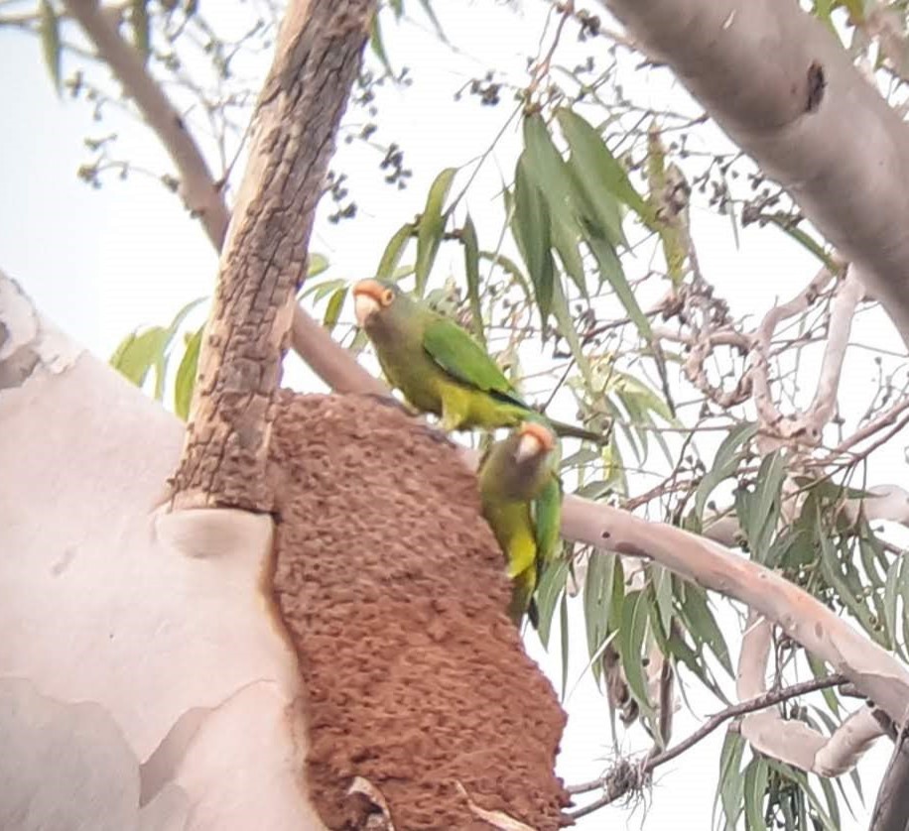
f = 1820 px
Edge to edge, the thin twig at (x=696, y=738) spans 0.01 m.
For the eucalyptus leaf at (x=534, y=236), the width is 0.03 m.
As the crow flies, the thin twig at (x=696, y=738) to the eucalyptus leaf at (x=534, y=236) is 0.49 m.
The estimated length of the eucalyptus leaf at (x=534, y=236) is 0.14 m.
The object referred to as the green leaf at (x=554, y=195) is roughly 0.15 m long.
